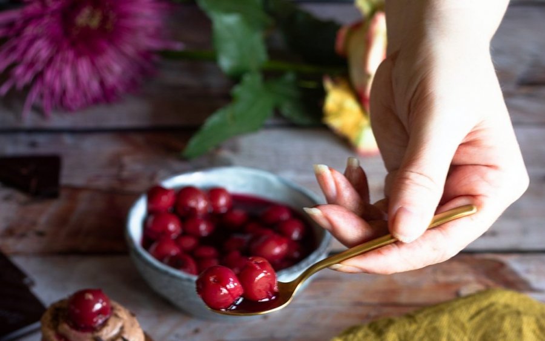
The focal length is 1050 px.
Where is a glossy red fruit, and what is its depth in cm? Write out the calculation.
Pixel: (218, 287)
Edge pixels: (199, 275), (238, 299)
Apparent span = √((238 − 199)² + (299 − 275)²) = 46 px
True span ≈ 2.2 cm
Distance = focal length × true span ÷ apparent span = 1050 × 2.2 ÷ 46 = 50.2 cm
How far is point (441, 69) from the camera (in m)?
0.510
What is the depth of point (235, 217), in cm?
65.1
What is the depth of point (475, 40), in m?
0.523
